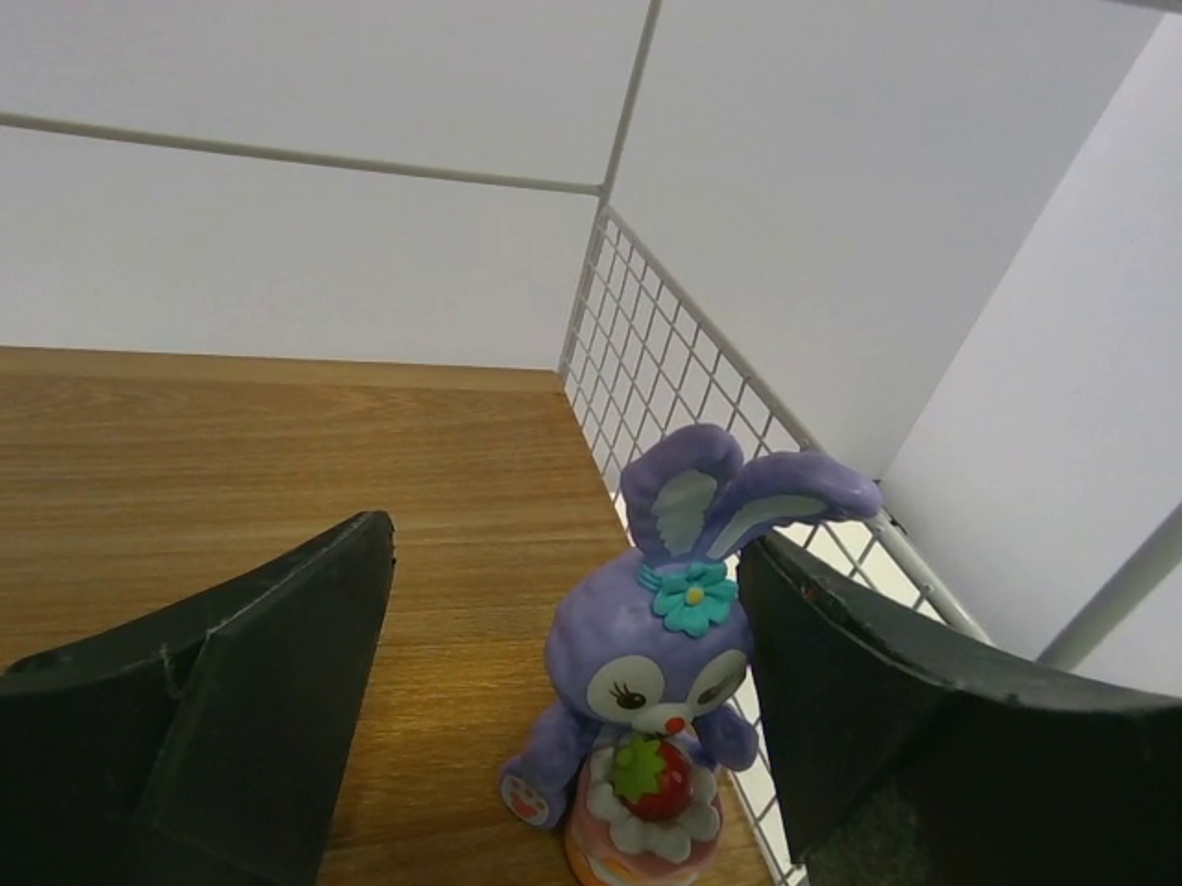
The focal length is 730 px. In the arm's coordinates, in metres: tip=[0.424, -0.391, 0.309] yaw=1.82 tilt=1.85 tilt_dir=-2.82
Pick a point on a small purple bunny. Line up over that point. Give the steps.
Small purple bunny: pixel (651, 635)
Going straight down, the gripper lands at: (524, 656)
Error right in the picture ~ 0.013 m
Error up in the picture ~ -0.035 m (as if seen from straight overhead; perspective puts the point's pixel above the landing spot)
Picture right, in the arm's axes = (cos(yaw), sin(yaw)) = (cos(1.82), sin(1.82)) = (-0.247, 0.969)
Picture up, in the arm's axes = (-sin(yaw), cos(yaw)) = (-0.969, -0.247)
Move = error right * picture right + error up * picture up = 0.013 * (-0.247, 0.969) + (-0.035) * (-0.969, -0.247) = (0.031, 0.021) m
New position = tip + move = (0.424, -0.391) + (0.031, 0.021) = (0.455, -0.370) m
Length of the move = sqrt(0.031**2 + 0.021**2) = 0.037 m
Lined up to begin with (within 0.02 m)? 0.037 >= 0.02, so no
